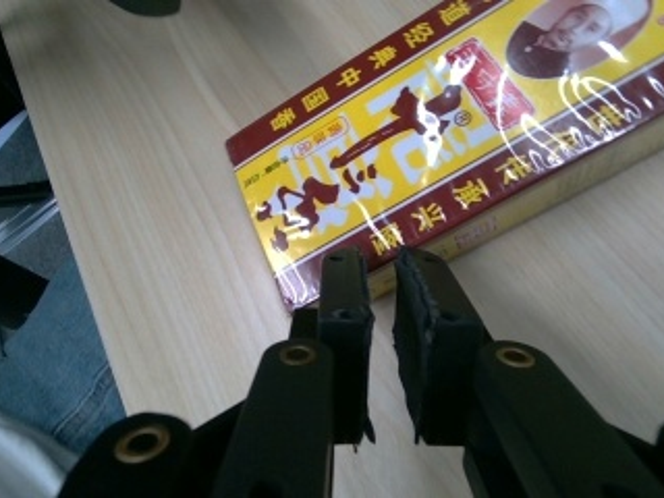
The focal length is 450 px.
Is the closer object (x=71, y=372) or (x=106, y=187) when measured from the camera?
(x=106, y=187)

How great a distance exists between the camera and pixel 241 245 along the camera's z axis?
152 millimetres

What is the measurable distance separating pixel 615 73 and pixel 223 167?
122 mm

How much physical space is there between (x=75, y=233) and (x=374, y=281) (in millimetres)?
140

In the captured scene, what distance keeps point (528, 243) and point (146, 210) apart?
0.134 metres

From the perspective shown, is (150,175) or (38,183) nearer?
(150,175)

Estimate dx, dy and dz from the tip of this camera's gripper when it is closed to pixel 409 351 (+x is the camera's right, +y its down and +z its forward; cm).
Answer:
(0.5, 1.0, -2.9)

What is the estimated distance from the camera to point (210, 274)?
153 millimetres

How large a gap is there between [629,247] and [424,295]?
6.7 cm

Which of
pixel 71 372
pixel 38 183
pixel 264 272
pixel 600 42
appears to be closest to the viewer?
pixel 600 42

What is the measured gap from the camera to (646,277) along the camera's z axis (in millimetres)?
107

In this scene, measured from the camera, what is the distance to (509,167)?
0.103 meters

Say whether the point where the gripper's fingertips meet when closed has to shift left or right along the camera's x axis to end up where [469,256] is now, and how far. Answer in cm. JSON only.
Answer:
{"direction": "right", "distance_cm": 2.9}

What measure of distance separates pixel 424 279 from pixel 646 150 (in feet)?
0.239

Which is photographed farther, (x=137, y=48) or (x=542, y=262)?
(x=137, y=48)

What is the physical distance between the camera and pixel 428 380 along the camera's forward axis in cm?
7.2

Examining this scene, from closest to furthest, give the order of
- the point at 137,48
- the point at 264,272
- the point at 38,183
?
the point at 264,272, the point at 137,48, the point at 38,183

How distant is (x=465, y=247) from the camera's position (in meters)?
0.120

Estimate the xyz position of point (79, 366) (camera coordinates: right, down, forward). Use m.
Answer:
(-0.153, 0.071, 0.272)

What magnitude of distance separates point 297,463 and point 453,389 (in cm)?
3.2

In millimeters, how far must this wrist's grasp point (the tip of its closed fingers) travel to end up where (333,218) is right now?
19

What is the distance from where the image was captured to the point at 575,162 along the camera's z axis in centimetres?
9.9

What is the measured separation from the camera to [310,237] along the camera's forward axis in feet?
0.390

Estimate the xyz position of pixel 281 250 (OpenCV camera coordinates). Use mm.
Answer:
(-14, 0, 121)

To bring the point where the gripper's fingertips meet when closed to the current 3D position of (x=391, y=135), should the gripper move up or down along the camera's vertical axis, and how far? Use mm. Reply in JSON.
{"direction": "up", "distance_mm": 38}

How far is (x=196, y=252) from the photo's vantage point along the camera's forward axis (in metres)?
0.158

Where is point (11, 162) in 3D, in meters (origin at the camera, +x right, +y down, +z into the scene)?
(-0.862, -0.232, 1.206)
